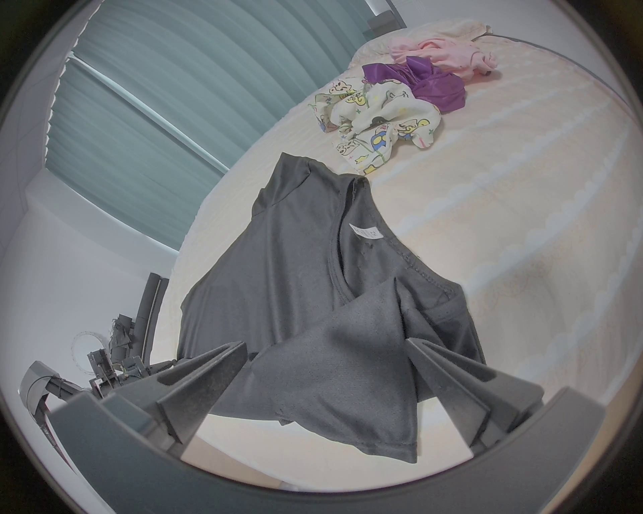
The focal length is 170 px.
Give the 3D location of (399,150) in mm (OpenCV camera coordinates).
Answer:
(106, -145, 202)

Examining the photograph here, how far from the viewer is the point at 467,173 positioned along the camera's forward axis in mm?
135

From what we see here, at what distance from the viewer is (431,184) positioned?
6.15 inches

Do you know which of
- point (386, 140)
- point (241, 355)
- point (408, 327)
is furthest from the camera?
point (386, 140)

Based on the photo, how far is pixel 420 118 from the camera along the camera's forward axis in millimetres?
164

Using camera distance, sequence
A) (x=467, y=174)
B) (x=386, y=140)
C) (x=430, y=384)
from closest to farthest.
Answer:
1. (x=430, y=384)
2. (x=467, y=174)
3. (x=386, y=140)

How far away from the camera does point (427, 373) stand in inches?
2.59

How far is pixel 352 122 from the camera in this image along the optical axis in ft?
0.798

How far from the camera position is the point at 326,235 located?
211 millimetres

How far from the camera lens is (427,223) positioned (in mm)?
146

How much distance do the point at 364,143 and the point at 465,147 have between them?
0.499 ft

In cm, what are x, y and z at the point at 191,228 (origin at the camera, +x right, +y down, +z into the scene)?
(-93.5, -20.5, 106.2)

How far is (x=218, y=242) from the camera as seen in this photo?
476mm

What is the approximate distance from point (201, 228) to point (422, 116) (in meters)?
0.980

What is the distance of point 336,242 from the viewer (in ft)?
0.635

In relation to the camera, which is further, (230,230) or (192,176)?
(192,176)

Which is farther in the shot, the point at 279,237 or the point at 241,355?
the point at 279,237

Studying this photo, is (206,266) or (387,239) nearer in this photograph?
(387,239)

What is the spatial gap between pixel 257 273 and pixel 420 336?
0.235m

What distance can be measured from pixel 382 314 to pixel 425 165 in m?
0.175

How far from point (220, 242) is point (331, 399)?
49.1cm

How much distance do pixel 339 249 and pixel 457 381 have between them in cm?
15.7

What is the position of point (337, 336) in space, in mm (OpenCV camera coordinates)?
(13, 64, 133)
